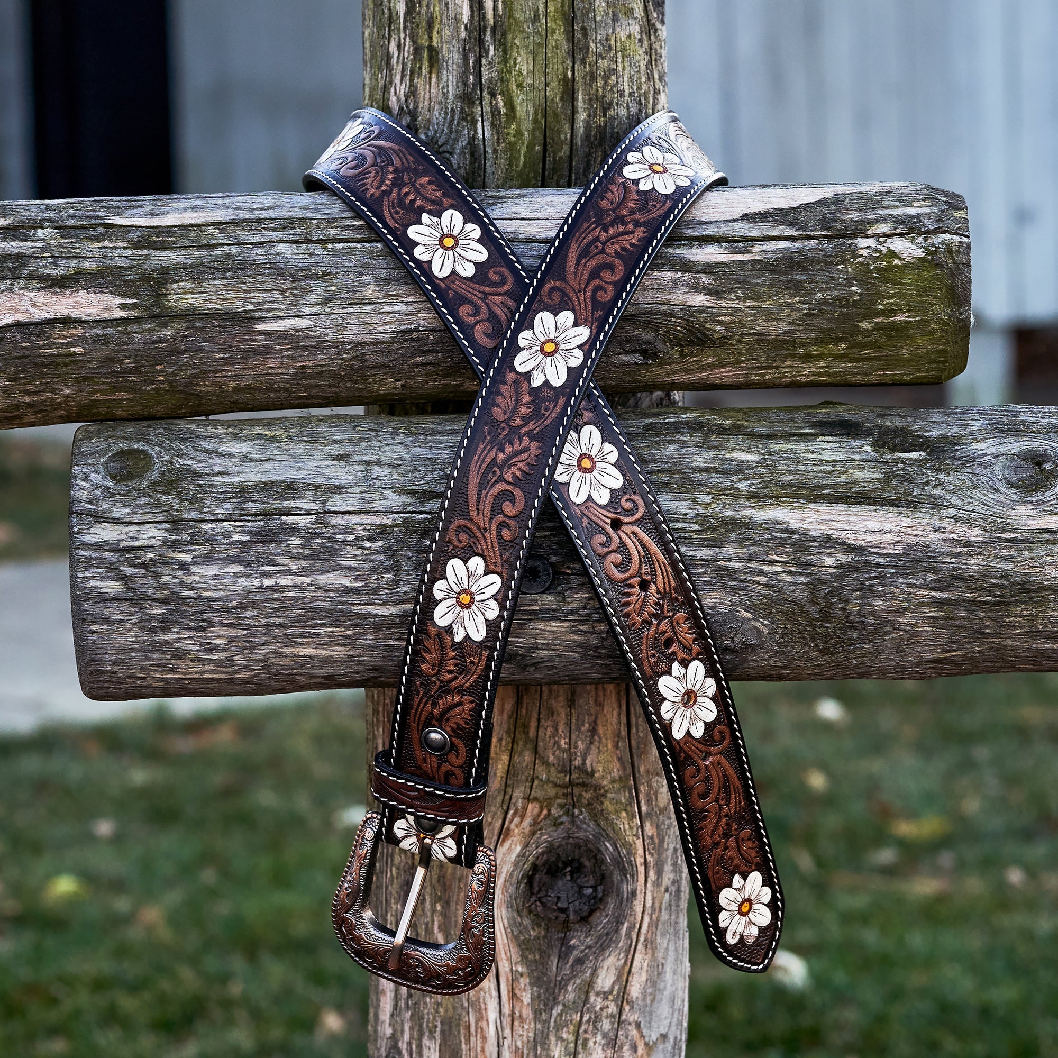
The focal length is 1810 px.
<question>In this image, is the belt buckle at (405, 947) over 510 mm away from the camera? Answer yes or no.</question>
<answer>Yes.</answer>
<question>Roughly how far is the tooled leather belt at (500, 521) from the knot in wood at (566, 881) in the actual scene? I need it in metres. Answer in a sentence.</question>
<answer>The 3D distance between the tooled leather belt at (500, 521) and the knot in wood at (566, 881) comes to 0.193 m.</answer>
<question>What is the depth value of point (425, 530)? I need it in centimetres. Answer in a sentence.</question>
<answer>From the lens, point (425, 530) is about 75.0 cm away.</answer>
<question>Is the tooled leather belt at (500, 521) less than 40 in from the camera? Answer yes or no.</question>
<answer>Yes.</answer>
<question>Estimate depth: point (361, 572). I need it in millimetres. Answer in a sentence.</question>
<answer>In this image, the depth of point (361, 572) is roughly 744 mm.</answer>
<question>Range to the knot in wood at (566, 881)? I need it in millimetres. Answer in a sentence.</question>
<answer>The knot in wood at (566, 881) lies at roughly 828 mm from the camera.</answer>
